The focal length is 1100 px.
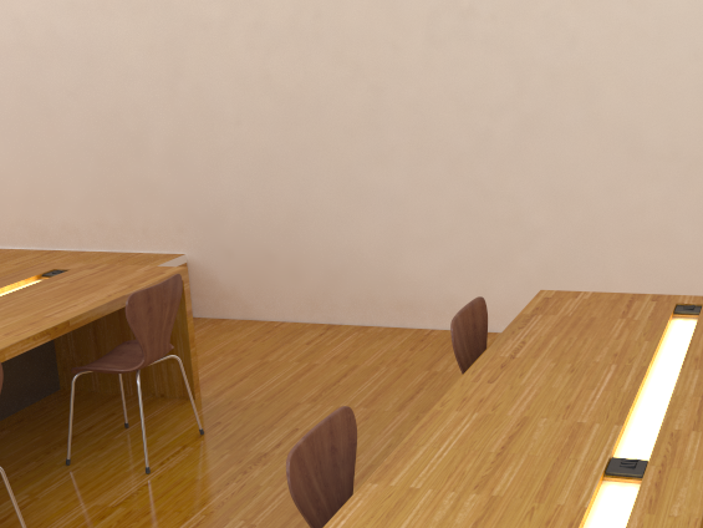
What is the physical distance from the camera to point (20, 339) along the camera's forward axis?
3928mm

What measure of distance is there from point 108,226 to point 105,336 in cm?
155

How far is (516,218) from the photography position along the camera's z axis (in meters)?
5.60

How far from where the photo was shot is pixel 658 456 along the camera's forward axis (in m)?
2.55

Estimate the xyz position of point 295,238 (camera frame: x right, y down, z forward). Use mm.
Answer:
(-305, -138, 6112)

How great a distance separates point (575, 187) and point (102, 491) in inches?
108

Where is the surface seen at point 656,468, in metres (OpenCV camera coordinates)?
(0.70, 0.47, 2.48)

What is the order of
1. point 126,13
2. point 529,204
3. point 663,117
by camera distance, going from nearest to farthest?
point 663,117
point 529,204
point 126,13

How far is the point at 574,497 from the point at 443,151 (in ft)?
11.4

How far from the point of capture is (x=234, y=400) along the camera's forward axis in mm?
4986

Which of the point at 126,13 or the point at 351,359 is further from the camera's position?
the point at 126,13

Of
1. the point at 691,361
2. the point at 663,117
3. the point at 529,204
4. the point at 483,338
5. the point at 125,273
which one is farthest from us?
the point at 529,204

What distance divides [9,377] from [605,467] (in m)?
3.23

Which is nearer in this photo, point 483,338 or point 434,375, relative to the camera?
point 483,338

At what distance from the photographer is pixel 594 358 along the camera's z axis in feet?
10.9

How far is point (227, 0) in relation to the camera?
5951 millimetres

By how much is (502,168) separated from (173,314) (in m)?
2.00

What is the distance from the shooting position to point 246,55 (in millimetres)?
5979

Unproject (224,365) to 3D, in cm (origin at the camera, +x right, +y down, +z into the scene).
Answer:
(-63, 50, 551)

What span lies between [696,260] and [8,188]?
4.03 m

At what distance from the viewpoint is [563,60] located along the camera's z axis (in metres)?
5.34

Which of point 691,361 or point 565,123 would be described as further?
point 565,123

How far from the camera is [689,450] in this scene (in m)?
2.57
